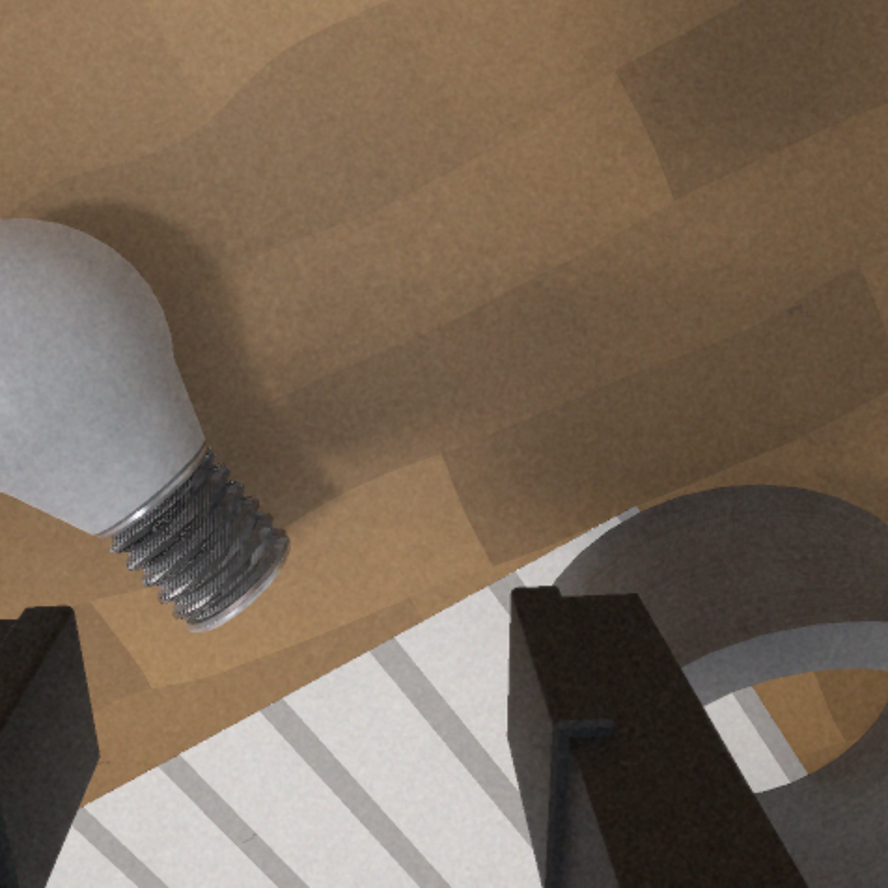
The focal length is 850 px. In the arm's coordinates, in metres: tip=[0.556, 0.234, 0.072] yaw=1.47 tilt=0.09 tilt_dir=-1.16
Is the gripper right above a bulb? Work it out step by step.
Bulb: pixel (69, 405)
Going straight down, the gripper lands at: (356, 429)
Error right in the image ≈ -0.038 m
Error up in the image ≈ 0.021 m
Image right, in the arm's axes = (cos(yaw), sin(yaw)) = (cos(1.47), sin(1.47)) = (0.101, 0.995)
Image up, in the arm's axes = (-sin(yaw), cos(yaw)) = (-0.995, 0.101)
Move = error right × image right + error up × image up = -0.038 × (0.101, 0.995) + 0.021 × (-0.995, 0.101) = (-0.025, -0.036) m
Goal = tip + move = (0.556, 0.234) + (-0.025, -0.036) = (0.531, 0.198) m
Distance to move = √((-0.025)² + (-0.036)²) = 0.044 m
Lined up (within 0.02 m)? 0.044 ≥ 0.02, so no
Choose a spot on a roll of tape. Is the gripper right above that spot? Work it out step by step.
Roll of tape: pixel (832, 607)
Going straight down, the gripper lands at: (356, 429)
Error right in the image ≈ 0.079 m
Error up in the image ≈ -0.013 m
Image right, in the arm's axes = (cos(yaw), sin(yaw)) = (cos(1.47), sin(1.47)) = (0.101, 0.995)
Image up, in the arm's axes = (-sin(yaw), cos(yaw)) = (-0.995, 0.101)
Move = error right × image right + error up × image up = 0.079 × (0.101, 0.995) + (-0.013) × (-0.995, 0.101) = (0.021, 0.077) m
Goal = tip + move = (0.556, 0.234) + (0.021, 0.077) = (0.577, 0.311) m
Distance to move = √(0.021² + 0.077²) = 0.080 m
Lined up (within 0.02 m)? 0.080 ≥ 0.02, so no
